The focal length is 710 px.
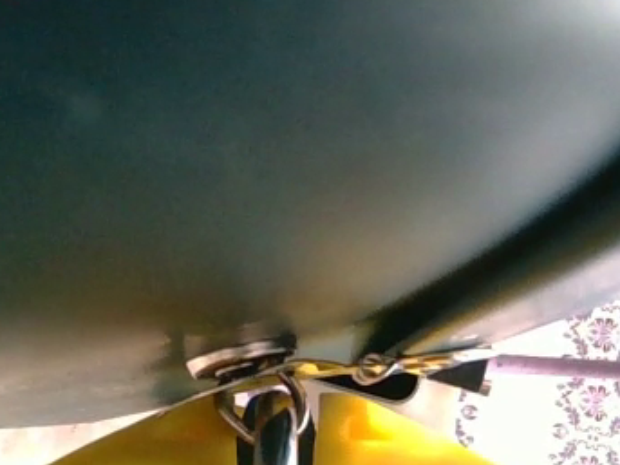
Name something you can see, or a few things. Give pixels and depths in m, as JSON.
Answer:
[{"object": "key", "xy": [273, 458], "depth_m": 0.069}]

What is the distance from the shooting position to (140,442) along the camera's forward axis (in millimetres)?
77

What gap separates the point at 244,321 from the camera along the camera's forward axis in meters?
0.08

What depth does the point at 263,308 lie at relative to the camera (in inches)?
2.87

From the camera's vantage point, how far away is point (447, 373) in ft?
0.68

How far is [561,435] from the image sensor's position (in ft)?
2.11

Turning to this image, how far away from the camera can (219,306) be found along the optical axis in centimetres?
7.1

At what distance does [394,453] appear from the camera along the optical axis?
0.08 meters

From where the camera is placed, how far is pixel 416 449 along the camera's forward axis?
77 millimetres
